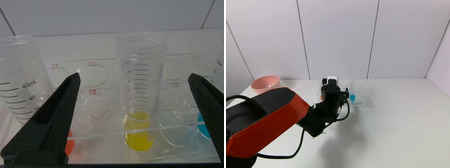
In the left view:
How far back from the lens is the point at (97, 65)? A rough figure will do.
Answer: Approximately 0.24 m.
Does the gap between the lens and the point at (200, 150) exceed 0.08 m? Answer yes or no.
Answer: yes
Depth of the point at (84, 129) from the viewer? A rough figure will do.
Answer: Close to 0.17 m.
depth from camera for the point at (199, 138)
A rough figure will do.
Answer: Somewhere near 0.16 m.
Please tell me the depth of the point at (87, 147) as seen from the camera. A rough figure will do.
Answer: I'd say 0.16 m.
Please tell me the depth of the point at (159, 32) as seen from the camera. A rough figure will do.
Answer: Approximately 0.30 m.
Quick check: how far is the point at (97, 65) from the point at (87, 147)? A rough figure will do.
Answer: My estimate is 0.13 m.
